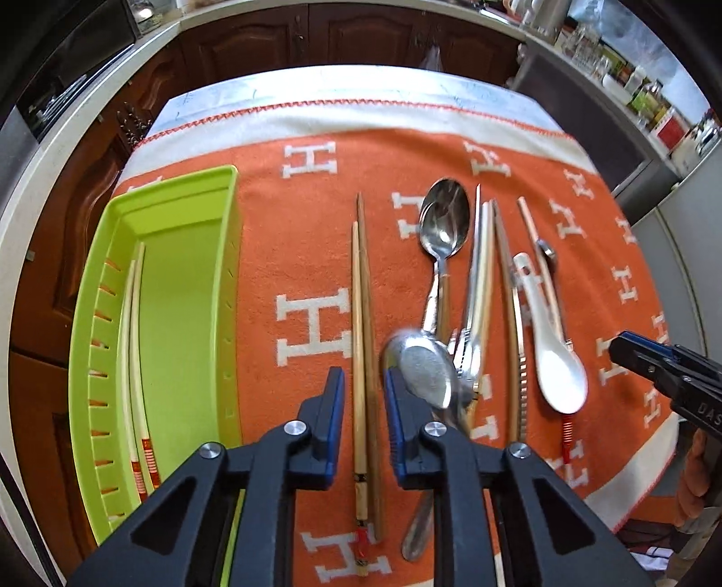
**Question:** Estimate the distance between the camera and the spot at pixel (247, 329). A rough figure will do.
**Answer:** 17 centimeters

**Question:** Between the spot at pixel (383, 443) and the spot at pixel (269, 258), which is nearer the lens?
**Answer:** The spot at pixel (383, 443)

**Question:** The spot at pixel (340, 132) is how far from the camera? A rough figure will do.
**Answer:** 24 centimeters

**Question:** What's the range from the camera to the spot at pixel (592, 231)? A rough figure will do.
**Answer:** 23 centimeters

